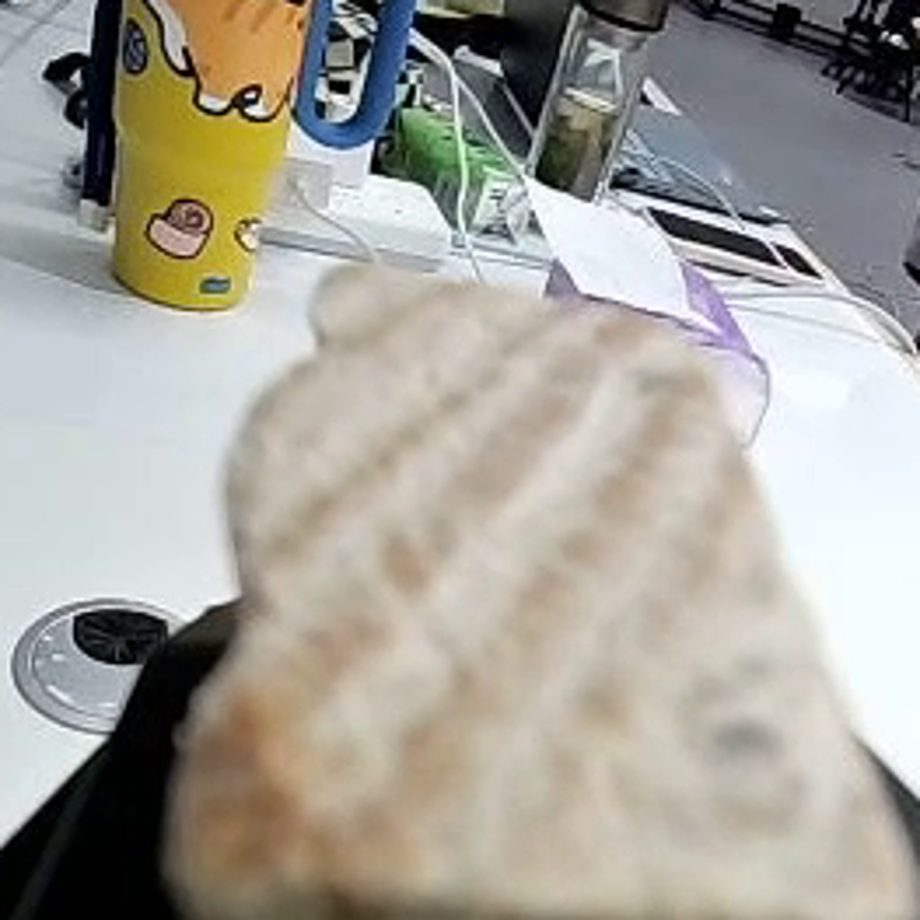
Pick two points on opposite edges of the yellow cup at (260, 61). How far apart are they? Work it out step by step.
Real size ≈ 12.9 cm
Edge pixels: (121, 49), (396, 73)
Size in the image = √((396 − 121)² + (73 − 49)²) = 276 px
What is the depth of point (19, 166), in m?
0.603
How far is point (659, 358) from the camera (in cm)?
8.2
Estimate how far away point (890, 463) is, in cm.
63.3
